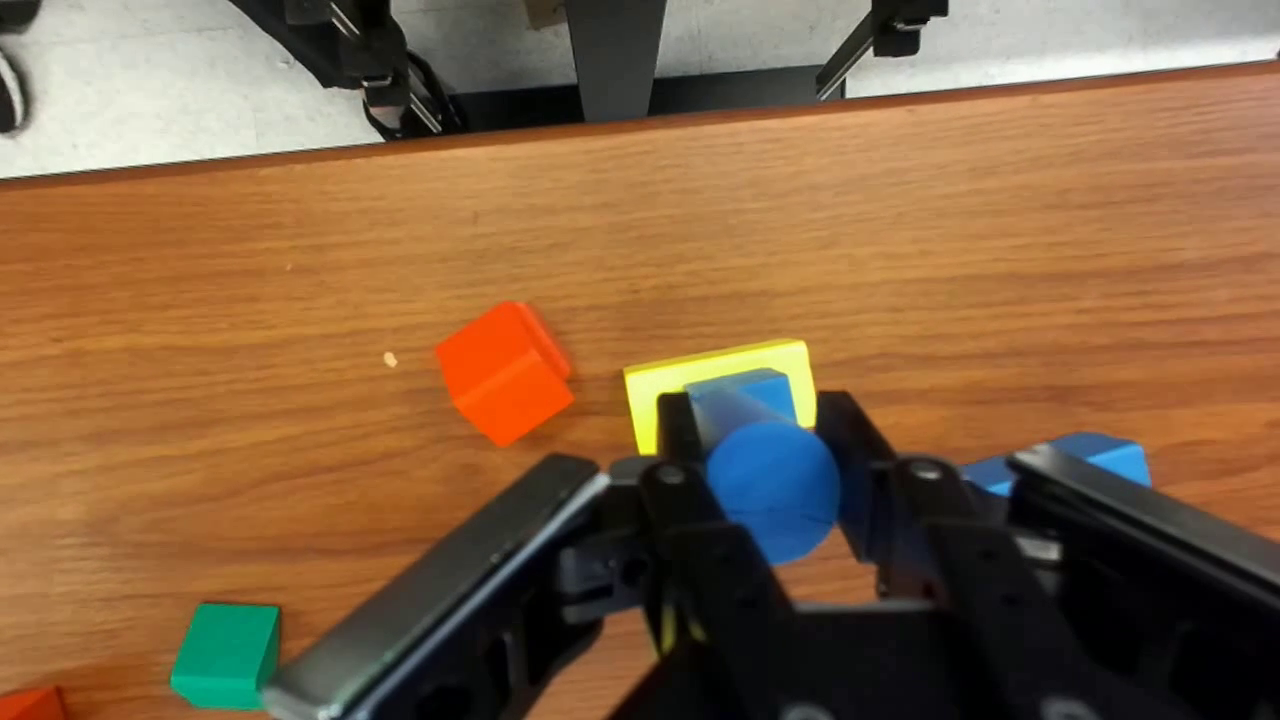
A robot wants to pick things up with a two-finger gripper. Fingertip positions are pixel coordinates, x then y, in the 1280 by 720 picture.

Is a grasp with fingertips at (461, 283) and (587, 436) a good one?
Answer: Yes

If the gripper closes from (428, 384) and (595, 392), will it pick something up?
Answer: Yes

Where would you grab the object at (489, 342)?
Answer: [[446, 410], [584, 328]]

